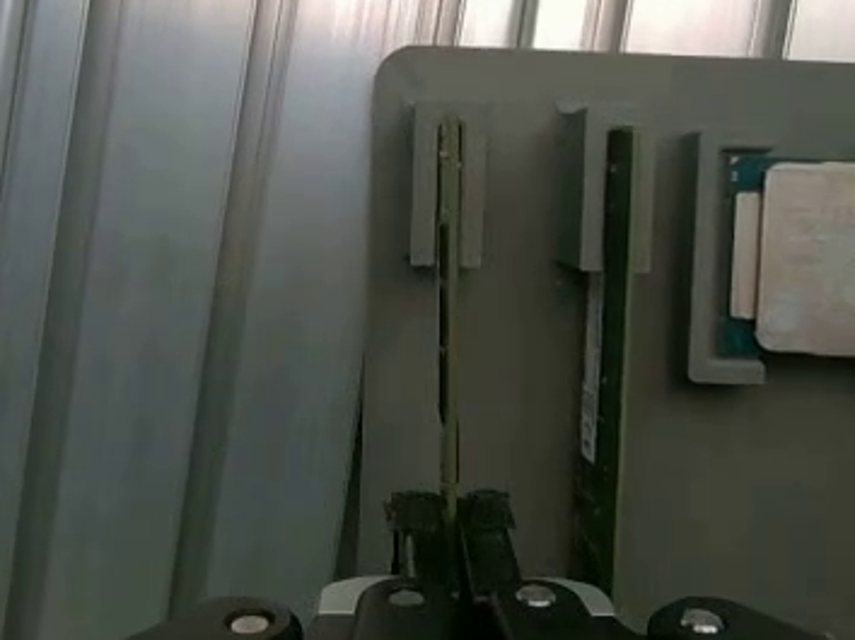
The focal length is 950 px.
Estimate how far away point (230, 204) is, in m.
0.232
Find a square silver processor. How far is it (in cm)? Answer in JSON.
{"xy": [844, 240], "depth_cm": 21.2}
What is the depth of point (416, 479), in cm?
22.6
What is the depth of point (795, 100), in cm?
22.4
